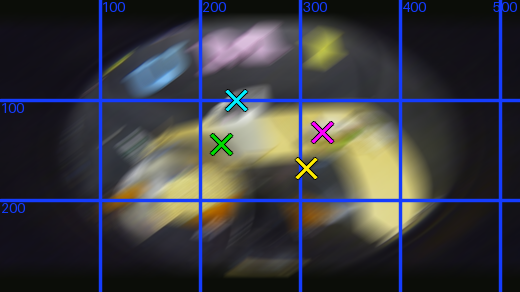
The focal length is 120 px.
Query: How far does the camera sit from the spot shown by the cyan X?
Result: roughly 32.1cm
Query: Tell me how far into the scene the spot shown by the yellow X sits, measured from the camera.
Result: roughly 22.3cm
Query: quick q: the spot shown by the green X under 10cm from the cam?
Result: no
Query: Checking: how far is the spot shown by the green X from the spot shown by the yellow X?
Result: roughly 20.3cm
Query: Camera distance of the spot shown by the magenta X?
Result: roughly 29.3cm
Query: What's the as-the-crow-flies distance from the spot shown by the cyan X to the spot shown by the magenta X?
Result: roughly 26.5cm
